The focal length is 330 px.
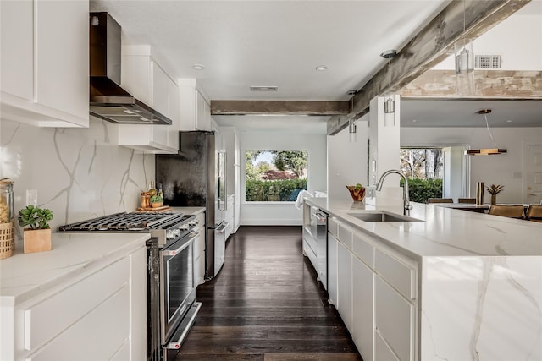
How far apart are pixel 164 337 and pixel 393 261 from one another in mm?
1459

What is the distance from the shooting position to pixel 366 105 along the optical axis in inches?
166

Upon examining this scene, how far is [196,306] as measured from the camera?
2752 mm

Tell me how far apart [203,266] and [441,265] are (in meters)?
2.99

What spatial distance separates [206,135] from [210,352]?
7.86 ft

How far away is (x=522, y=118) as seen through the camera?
671 centimetres

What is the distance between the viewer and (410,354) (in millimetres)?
1352

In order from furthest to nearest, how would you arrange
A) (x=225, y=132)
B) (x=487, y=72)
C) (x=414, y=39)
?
(x=225, y=132), (x=487, y=72), (x=414, y=39)

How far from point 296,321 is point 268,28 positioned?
240cm

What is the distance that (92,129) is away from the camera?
8.05 feet

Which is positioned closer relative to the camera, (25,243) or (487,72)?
(25,243)

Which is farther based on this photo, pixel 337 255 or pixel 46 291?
pixel 337 255

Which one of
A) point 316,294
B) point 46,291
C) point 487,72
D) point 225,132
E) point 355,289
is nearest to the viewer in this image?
point 46,291

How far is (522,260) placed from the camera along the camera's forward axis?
125 centimetres

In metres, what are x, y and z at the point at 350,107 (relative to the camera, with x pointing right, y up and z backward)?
(1.22, 1.12, -5.04)

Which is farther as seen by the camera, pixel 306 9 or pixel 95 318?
pixel 306 9

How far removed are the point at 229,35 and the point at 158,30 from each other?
1.84 feet

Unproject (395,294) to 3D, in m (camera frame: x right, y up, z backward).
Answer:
(0.58, -0.53, -1.52)

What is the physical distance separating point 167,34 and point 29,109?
5.31 ft

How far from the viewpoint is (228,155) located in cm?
709

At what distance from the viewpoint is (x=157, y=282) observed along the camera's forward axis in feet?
6.57

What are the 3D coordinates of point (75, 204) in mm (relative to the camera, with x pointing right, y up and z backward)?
(-1342, -163, -2252)

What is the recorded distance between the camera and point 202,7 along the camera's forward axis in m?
2.24
